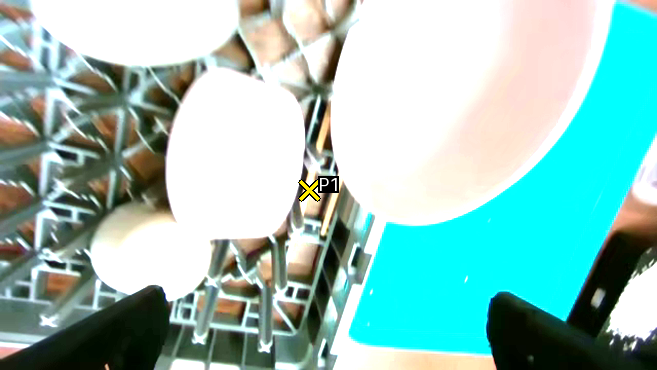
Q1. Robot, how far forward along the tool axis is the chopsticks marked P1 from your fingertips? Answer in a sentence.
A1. Depth-wise, along the approach, the chopsticks marked P1 lies in front of the fingers by 0.20 m.

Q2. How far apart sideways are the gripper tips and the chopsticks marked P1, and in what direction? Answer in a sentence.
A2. The lateral move that lines the hand up with the chopsticks marked P1 is 0.02 m to the left.

